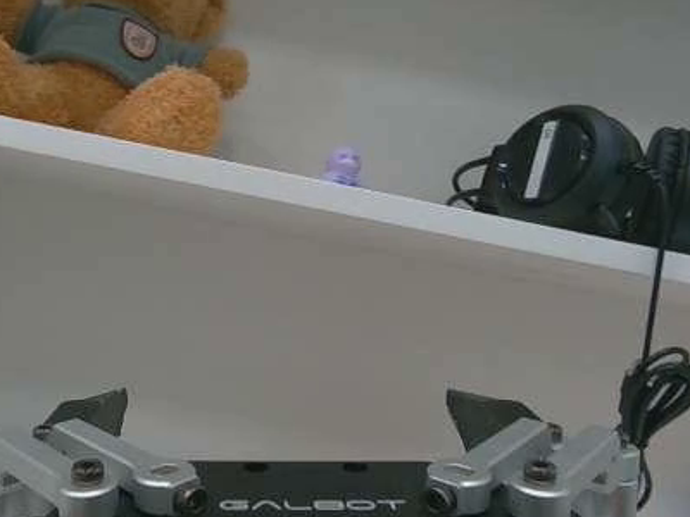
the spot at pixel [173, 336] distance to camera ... 62.9 cm
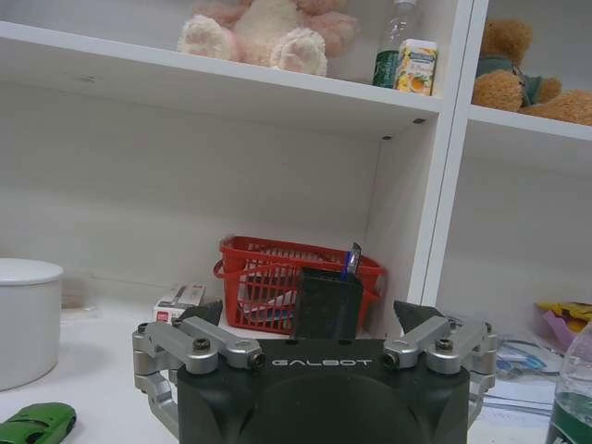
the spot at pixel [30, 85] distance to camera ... 62.8 cm
